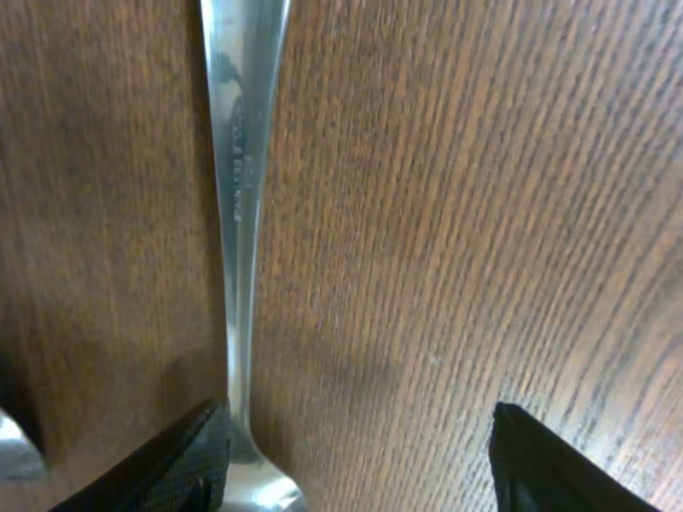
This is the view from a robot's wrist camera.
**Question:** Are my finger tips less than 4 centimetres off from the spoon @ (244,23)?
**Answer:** no

